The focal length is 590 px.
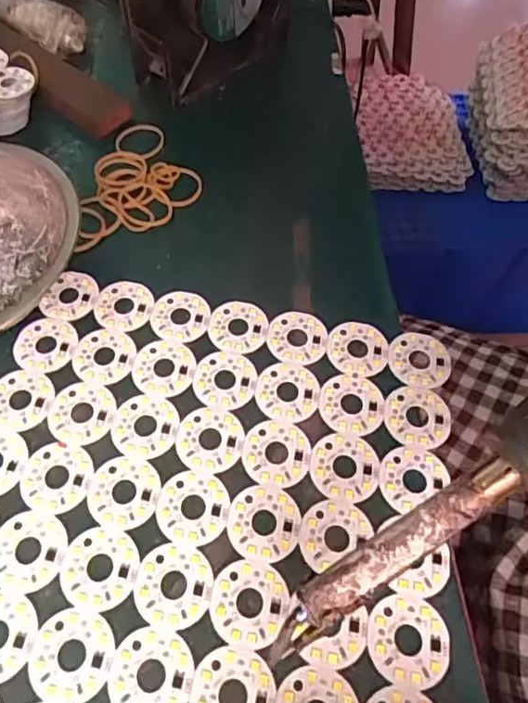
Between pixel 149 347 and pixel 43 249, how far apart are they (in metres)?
0.085

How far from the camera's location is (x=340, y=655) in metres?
0.237

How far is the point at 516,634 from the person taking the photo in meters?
0.329

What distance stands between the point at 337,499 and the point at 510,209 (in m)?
0.926

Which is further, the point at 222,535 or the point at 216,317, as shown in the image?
the point at 216,317

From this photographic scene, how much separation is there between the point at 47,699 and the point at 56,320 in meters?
0.164

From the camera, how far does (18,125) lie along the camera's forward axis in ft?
1.216

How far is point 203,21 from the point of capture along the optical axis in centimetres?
35.4

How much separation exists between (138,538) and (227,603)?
4.4 centimetres

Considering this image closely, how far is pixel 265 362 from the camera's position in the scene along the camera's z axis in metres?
0.296

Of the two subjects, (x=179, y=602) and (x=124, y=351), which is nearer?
(x=179, y=602)

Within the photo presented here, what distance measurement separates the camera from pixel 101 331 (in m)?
0.299

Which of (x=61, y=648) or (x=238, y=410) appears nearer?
(x=61, y=648)

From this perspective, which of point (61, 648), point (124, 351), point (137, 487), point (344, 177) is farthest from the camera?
point (344, 177)

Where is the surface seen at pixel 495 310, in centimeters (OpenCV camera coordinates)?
(44.0, -8.2, 113.3)

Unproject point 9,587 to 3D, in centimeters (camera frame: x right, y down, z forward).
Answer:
(-10.1, 9.3, 24.1)

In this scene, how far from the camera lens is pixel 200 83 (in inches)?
15.48

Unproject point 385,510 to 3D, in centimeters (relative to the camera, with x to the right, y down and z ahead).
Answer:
(5.2, 6.7, 26.5)

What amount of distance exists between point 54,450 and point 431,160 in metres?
0.918

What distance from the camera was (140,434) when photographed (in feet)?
0.900

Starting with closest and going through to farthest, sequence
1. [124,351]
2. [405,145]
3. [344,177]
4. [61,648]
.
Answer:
[61,648], [124,351], [344,177], [405,145]

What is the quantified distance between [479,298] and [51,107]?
0.907 meters

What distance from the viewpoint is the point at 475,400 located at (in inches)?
16.96
